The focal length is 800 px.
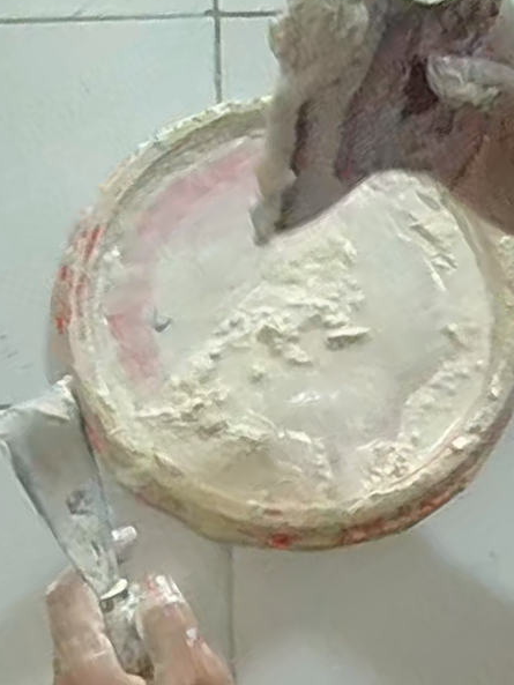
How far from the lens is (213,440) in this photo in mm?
508

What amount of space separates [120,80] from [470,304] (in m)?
0.328

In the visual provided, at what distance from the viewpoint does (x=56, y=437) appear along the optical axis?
1.152ft

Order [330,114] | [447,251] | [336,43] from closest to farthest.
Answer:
[336,43] → [330,114] → [447,251]

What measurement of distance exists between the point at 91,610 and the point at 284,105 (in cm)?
22.1

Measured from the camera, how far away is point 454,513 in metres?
0.505

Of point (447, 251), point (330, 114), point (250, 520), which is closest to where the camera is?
point (330, 114)

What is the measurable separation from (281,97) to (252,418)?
0.262m

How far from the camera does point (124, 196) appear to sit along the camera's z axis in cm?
55.5

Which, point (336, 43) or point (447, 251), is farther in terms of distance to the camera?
point (447, 251)

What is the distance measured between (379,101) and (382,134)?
24mm

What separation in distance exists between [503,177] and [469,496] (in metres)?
0.224

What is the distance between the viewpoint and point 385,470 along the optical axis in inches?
19.82

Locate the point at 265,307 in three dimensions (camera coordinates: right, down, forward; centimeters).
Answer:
(0.6, -2.4, 54.0)

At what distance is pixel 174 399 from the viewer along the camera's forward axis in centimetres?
52.0

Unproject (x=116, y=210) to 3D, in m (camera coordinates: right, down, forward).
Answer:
(-0.097, -0.091, 0.555)

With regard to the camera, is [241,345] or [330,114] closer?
[330,114]

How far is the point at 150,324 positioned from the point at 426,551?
23.1cm

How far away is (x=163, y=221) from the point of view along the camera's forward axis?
0.556 metres

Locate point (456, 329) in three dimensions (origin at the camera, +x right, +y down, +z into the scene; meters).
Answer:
(0.134, -0.009, 0.527)

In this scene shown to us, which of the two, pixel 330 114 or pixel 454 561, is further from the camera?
pixel 454 561

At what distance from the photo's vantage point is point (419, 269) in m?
0.542

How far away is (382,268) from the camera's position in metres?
0.545
